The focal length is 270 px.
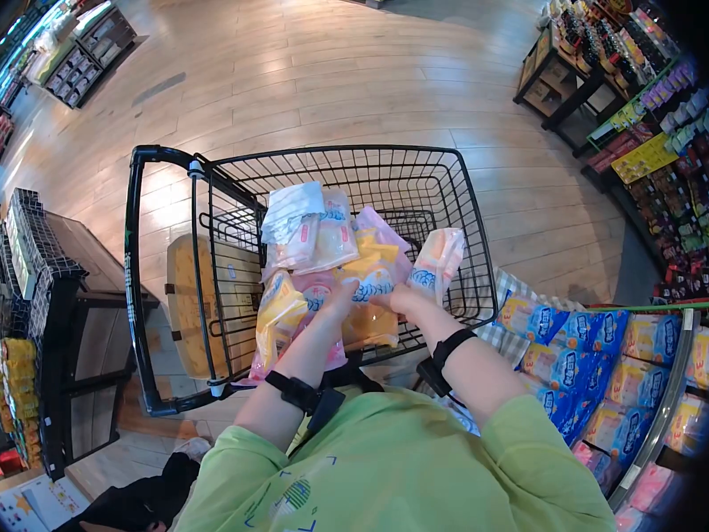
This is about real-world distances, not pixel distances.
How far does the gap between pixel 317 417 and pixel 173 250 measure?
475 millimetres

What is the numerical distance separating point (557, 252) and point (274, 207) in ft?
5.95

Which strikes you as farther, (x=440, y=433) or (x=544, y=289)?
(x=544, y=289)

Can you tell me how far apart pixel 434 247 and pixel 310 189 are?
1.026 ft

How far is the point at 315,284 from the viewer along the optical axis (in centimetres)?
56.5

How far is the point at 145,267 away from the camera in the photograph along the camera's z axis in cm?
153.6

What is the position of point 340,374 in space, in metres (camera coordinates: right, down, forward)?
(-0.029, 0.236, 0.559)

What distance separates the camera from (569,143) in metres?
1.85

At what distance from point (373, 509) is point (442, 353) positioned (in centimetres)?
24.0

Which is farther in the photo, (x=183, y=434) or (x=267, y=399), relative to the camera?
(x=183, y=434)

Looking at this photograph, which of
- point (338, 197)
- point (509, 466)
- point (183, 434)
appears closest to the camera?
point (509, 466)

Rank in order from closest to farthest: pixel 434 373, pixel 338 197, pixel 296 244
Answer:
pixel 434 373 → pixel 296 244 → pixel 338 197

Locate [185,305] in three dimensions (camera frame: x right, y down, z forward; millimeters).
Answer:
(-402, 94, 559)

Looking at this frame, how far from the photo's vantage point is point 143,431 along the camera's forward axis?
1.31 meters

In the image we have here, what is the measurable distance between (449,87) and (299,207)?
1.87m

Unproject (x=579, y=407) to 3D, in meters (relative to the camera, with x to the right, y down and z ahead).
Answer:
(0.830, 0.502, 0.630)

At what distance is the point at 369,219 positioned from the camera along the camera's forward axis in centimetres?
65.4

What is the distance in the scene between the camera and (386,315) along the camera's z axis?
545 mm

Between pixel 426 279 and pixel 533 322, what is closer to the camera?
pixel 426 279

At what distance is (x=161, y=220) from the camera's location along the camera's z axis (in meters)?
1.50

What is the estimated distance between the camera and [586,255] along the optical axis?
5.235ft

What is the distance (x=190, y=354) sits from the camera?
0.52 meters

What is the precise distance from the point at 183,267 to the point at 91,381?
141.7cm
